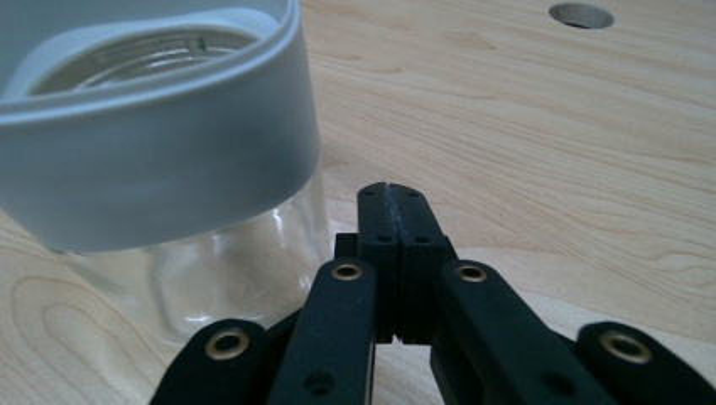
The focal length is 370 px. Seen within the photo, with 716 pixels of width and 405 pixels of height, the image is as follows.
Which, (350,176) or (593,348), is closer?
(593,348)

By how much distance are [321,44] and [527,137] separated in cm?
16.4

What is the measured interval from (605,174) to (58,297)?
0.843ft

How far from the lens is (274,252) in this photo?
157 mm

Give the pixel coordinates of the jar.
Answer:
[161, 152]

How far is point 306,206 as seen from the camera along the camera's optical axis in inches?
6.73

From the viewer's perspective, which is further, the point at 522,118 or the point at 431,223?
the point at 522,118

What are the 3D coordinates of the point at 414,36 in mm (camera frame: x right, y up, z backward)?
(44, 129, -283)

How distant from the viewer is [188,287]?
149mm

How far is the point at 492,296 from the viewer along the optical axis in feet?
0.21

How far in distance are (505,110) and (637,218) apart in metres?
0.09

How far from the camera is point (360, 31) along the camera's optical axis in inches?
11.42

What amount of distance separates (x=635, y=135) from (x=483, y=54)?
11.2 centimetres

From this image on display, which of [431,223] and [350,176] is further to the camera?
[350,176]

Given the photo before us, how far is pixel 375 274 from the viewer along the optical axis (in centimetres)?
7.3

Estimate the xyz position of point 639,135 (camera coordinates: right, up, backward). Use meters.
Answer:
(0.160, 0.038, -0.207)

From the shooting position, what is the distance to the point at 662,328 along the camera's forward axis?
5.38 inches

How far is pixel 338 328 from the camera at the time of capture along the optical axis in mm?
58
